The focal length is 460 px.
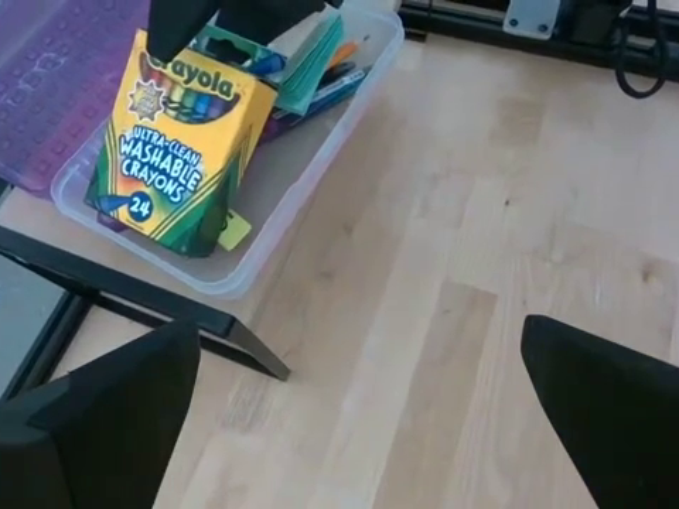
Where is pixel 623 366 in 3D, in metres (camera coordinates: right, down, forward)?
(0.048, 0.019, 0.079)

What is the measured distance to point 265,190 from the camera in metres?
0.284

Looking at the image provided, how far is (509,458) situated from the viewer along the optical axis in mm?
352

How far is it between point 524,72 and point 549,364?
479 mm

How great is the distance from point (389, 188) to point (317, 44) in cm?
18.2

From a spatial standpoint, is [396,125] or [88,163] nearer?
[88,163]

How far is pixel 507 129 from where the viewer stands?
47.1 centimetres

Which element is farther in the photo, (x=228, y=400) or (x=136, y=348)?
(x=228, y=400)

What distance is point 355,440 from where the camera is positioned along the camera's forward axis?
363mm

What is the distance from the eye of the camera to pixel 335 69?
1.001ft

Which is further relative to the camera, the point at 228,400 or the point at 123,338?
the point at 123,338

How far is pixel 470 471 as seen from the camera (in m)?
0.350

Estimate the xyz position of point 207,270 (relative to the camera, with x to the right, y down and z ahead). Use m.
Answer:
(-0.071, 0.009, 0.242)

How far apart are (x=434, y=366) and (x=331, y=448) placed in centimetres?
10.7

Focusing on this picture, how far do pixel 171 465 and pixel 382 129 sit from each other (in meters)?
0.370

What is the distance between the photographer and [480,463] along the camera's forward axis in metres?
0.352

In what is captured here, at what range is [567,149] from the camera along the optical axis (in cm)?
45.7
